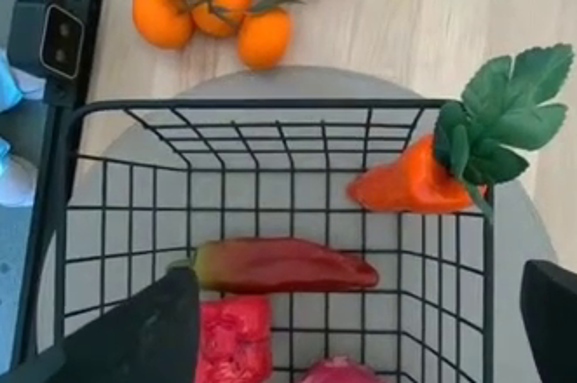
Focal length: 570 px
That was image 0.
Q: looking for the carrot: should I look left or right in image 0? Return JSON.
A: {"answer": "right"}
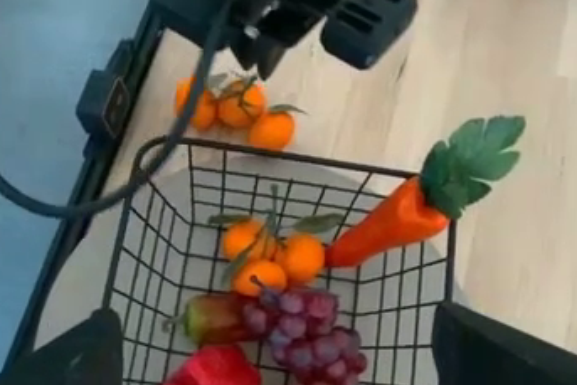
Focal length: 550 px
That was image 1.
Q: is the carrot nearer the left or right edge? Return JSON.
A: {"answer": "right"}
